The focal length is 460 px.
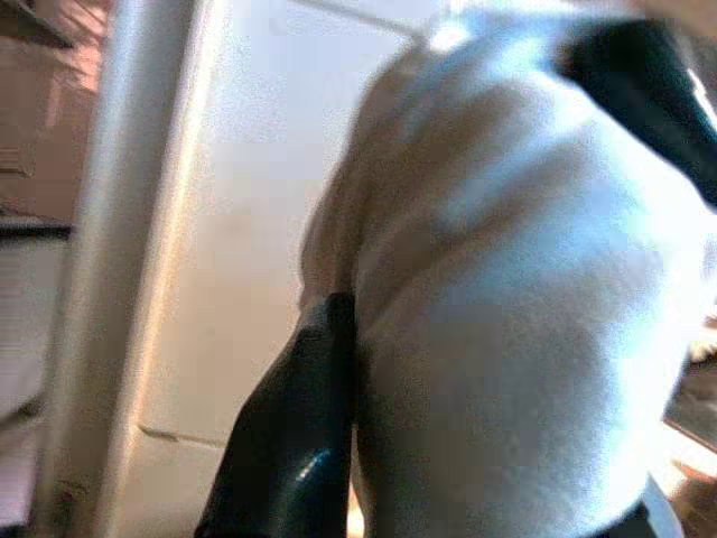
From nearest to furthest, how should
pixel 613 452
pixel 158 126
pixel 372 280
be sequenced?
pixel 613 452, pixel 372 280, pixel 158 126

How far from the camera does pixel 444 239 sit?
6.2 cm

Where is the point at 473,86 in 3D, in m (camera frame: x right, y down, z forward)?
(0.017, -0.027, 0.069)

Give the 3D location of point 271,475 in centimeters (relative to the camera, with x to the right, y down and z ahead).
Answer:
(-1.1, 2.5, 5.6)

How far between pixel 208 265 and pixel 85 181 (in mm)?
82

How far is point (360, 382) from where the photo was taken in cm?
7.1

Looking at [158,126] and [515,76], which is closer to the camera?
[515,76]

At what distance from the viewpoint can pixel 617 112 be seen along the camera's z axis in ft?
0.212

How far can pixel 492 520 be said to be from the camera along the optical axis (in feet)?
0.181

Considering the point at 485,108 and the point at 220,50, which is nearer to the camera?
the point at 485,108

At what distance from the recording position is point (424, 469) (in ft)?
0.199

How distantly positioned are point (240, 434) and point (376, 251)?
1.37 inches

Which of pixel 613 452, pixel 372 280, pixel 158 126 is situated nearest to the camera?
pixel 613 452

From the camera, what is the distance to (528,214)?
0.188 feet

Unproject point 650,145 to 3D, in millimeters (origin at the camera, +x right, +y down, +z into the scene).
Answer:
(39, -17, 62)

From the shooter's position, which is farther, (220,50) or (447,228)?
(220,50)

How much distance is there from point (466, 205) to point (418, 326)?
0.018 m

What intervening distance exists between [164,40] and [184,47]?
11 millimetres

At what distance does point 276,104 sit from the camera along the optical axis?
27.6cm

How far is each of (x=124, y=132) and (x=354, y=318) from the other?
0.235 m

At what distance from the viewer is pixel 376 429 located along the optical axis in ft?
0.219

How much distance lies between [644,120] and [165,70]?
0.854 feet

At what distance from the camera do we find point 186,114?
0.262 m
